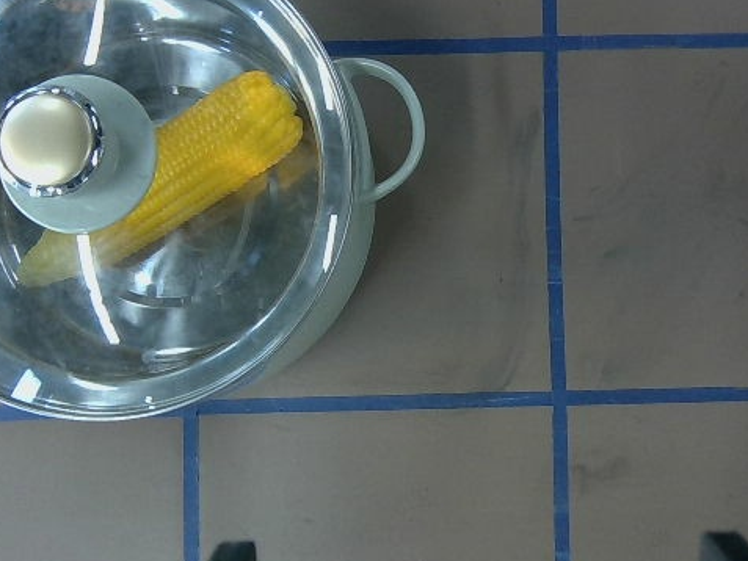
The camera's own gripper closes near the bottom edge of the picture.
- forward distance from the jaw tips along the approach axis to the corn located at 243,127: 9.5 inches
- end-effector offset to the lid located at 76,16: Left: 7.7 inches / up: 7.1 inches / forward: 9.6 inches
- offset from gripper axis to the corn located at 243,127: Left: 4.2 inches / up: 4.7 inches
